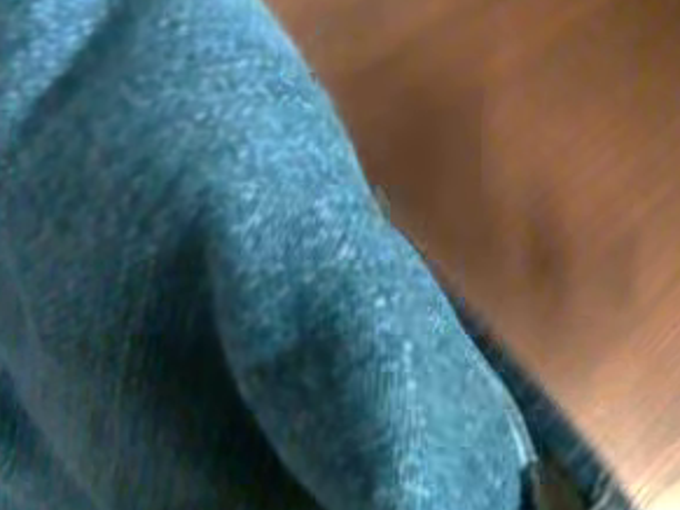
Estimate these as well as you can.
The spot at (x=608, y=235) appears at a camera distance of 0.47 metres.
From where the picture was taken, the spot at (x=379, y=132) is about 0.46 metres away.
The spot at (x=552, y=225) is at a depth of 0.46 metres.
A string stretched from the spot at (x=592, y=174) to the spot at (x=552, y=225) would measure 0.05 metres.
